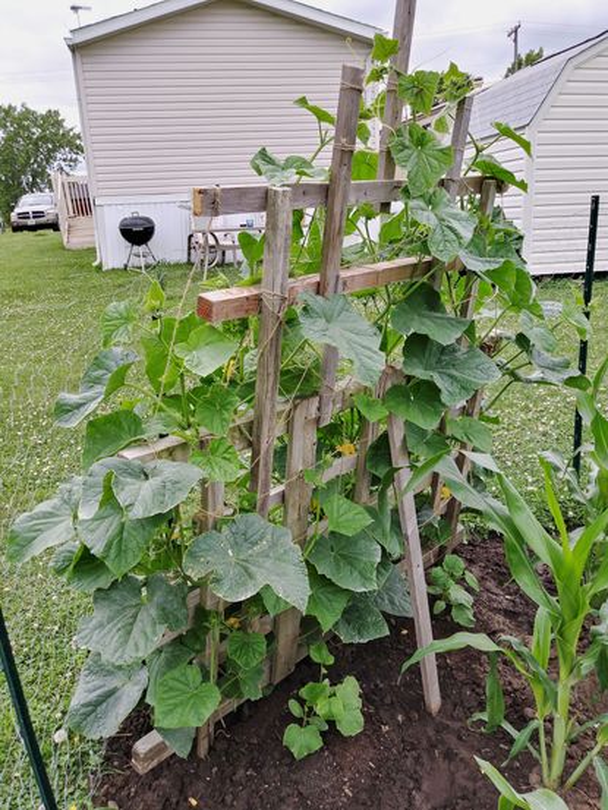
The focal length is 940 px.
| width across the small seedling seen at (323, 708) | 0.17 m |
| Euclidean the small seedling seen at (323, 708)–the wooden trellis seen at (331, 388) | 0.72 m |
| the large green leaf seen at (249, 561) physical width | 0.23 m |
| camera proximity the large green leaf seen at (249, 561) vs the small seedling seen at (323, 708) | the large green leaf |
